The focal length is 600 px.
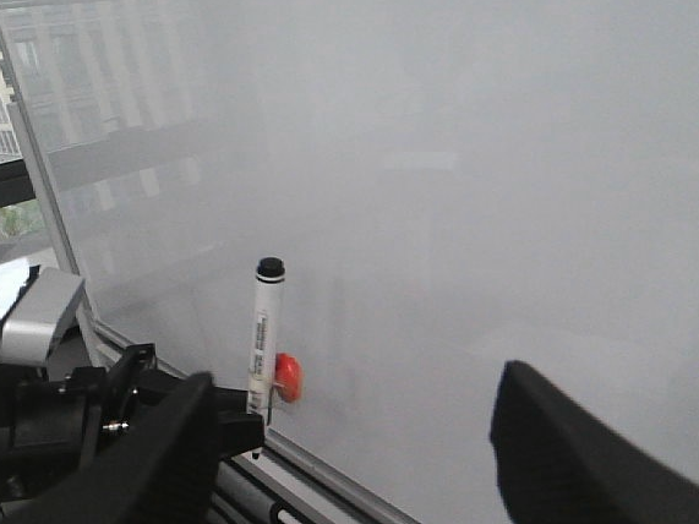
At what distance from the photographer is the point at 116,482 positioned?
77 millimetres

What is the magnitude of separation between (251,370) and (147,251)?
309mm

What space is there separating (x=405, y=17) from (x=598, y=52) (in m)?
0.093

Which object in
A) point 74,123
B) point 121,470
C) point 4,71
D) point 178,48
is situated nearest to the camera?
point 121,470

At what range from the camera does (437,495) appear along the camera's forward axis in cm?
37.3

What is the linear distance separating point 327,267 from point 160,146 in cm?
21.2

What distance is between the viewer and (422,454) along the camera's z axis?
1.219 feet

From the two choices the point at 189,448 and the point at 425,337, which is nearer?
the point at 189,448

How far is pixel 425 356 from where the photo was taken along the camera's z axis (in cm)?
34.0

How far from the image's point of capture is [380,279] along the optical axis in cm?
34.6

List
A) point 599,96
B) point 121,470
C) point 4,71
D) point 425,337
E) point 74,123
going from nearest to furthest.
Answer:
point 121,470 < point 599,96 < point 425,337 < point 74,123 < point 4,71

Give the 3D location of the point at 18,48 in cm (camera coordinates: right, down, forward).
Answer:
(-37.0, -24.0, 67.8)

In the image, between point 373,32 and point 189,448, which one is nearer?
point 189,448

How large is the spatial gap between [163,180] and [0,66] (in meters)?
0.419

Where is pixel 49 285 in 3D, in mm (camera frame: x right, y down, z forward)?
(-157, 12, 319)

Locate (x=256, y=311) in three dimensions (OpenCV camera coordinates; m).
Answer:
(-0.049, 0.026, 0.314)

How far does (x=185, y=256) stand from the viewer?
53.7 centimetres

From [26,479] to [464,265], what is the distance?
0.252 meters

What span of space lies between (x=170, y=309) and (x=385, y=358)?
313 millimetres

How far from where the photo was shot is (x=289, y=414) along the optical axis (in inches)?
19.25

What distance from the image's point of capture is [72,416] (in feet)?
1.045

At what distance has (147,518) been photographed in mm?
78

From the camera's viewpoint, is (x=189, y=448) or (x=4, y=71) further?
(x=4, y=71)
